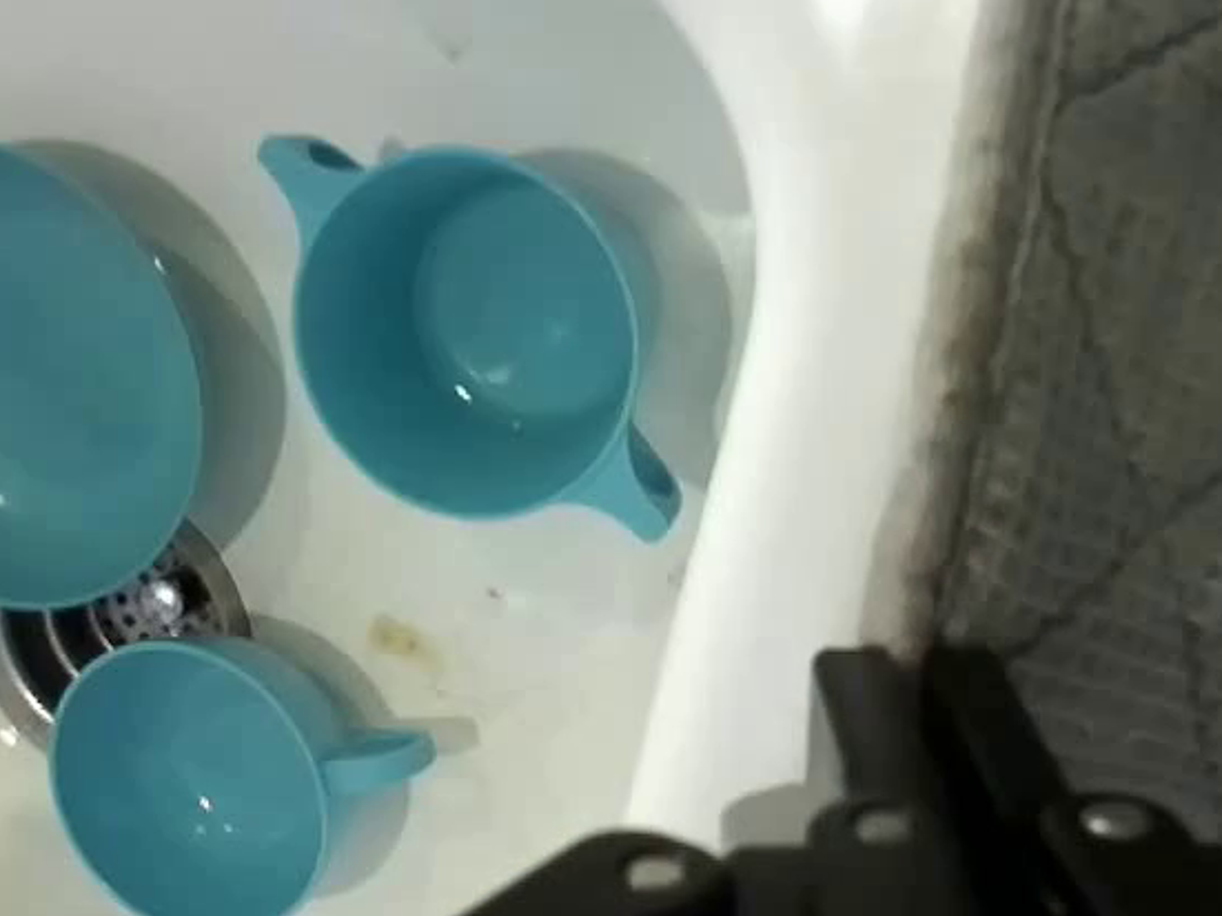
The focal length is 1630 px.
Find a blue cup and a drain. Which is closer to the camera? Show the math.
Blue cup: at (471, 329), depth ≈ 46.3 cm
Drain: at (38, 644), depth ≈ 55.5 cm
Depths: 46.3 < 55.5
Closer: blue cup
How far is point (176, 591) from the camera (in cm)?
52.6
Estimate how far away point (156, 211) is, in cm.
48.8
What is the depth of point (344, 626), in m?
0.518
